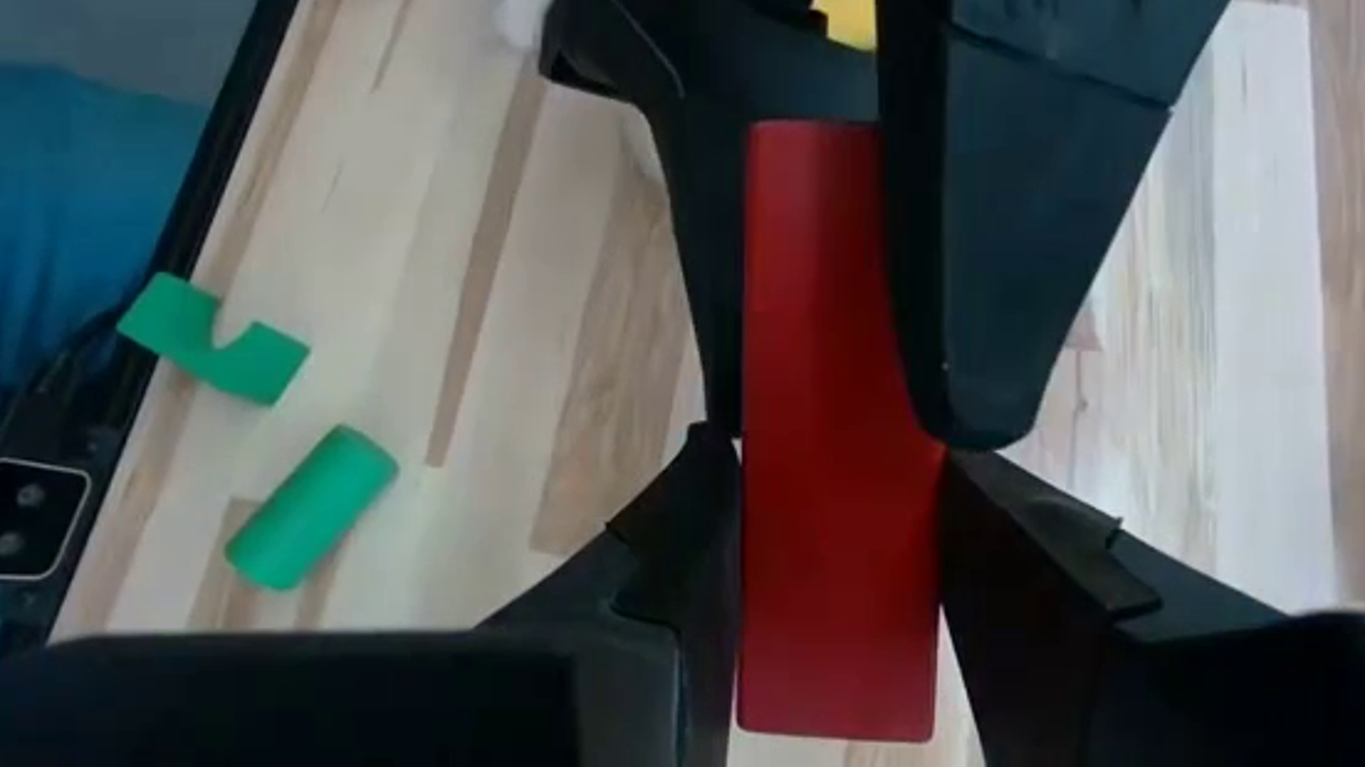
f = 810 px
Horizontal direction for moving the green bar @ [335, 483] to the red bar @ [839, 449]? (left/right)
A) left
B) right

B

Is the measured width of the green bar @ [335, 483] below 5 cm?
A) Yes
B) No

A

To reach where the green bar @ [335, 483] sits, must the red bar @ [839, 449] move closer to the camera or farther from the camera?
A) farther
B) closer

A

